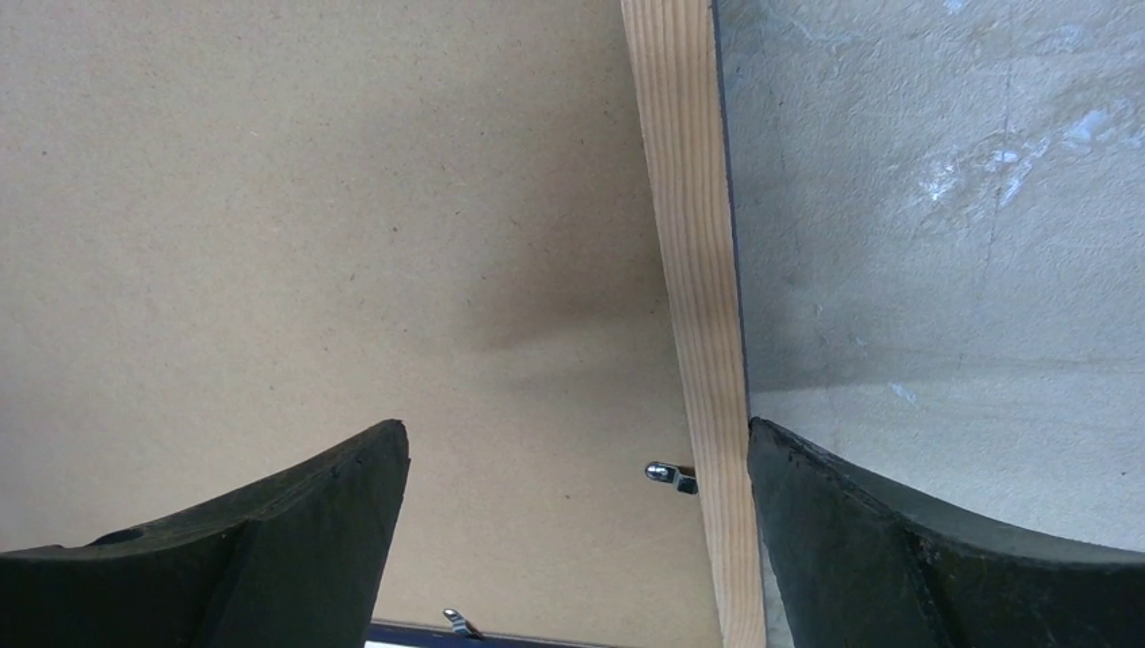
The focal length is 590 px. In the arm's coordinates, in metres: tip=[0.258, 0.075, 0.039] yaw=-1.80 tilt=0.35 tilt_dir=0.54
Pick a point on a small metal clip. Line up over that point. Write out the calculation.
Small metal clip: at (666, 473)
Where the gripper would land: (596, 380)
Error right in the picture ≈ 0.023 m
Error up in the picture ≈ -0.029 m
Picture right, in the arm's axes = (cos(yaw), sin(yaw)) = (cos(-1.80), sin(-1.80)) = (-0.227, -0.974)
Picture up, in the arm's axes = (-sin(yaw), cos(yaw)) = (0.974, -0.227)
Move = error right × picture right + error up × picture up = 0.023 × (-0.227, -0.974) + (-0.029) × (0.974, -0.227) = (-0.033, -0.016) m
Goal = tip + move = (0.258, 0.075) + (-0.033, -0.016) = (0.225, 0.059) m
Length of the move = √((-0.033)² + (-0.016)²) = 0.037 m
Lined up before moving (within 0.02 m)? 0.037 ≥ 0.02, so no
